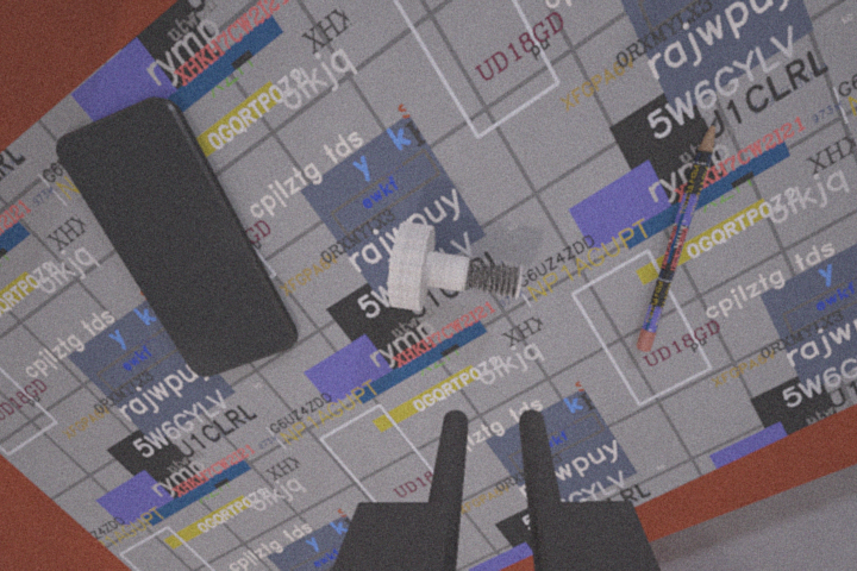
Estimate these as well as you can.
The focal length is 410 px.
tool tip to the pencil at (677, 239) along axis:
0.138 m
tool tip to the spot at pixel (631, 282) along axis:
0.147 m
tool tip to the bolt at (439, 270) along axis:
0.114 m
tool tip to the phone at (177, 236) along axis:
0.140 m
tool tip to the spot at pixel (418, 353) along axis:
0.148 m
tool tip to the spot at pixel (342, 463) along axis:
0.149 m
